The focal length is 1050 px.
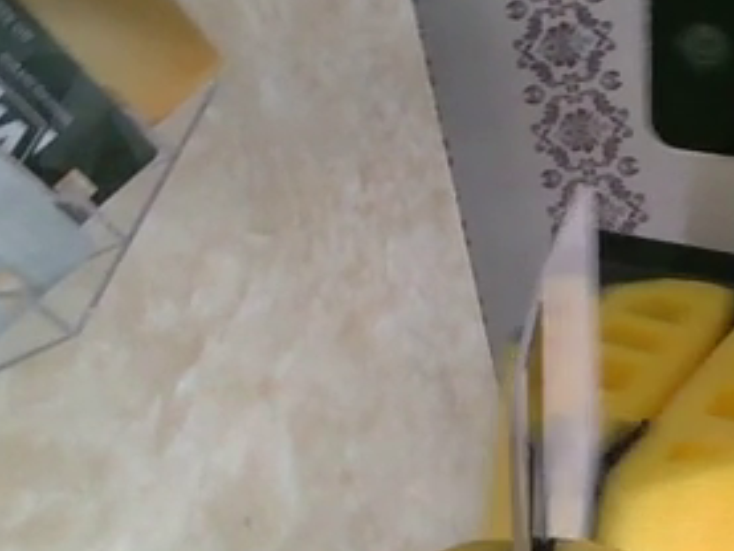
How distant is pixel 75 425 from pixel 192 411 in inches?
2.43

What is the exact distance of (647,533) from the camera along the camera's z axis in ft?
0.402

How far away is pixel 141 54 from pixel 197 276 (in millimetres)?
131

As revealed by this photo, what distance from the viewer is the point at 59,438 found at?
37.0 centimetres

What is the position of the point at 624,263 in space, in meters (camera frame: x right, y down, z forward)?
(0.046, -0.002, 0.183)

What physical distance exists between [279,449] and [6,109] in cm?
22.1

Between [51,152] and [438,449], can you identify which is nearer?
[51,152]

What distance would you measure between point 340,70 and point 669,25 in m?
0.395

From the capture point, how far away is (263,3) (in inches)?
19.95

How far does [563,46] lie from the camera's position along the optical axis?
689 mm

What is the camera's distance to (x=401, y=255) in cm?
60.3

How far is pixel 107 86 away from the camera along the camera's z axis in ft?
1.064

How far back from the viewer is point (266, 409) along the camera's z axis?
47.4 cm

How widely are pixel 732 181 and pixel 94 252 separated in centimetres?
19.9

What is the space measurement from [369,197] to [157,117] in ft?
0.816

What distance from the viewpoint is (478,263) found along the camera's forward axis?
74.6 centimetres

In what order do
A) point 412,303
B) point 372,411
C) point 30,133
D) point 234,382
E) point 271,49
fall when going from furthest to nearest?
point 412,303 > point 372,411 > point 271,49 > point 234,382 > point 30,133

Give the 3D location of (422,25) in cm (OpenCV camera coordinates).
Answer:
(4.0, -17.6, 72.8)

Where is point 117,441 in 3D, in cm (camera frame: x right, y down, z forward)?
(-8.8, 5.9, 39.3)

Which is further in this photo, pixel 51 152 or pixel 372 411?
pixel 372 411

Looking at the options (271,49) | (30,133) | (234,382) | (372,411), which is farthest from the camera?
(372,411)

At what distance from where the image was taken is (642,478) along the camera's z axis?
0.123m
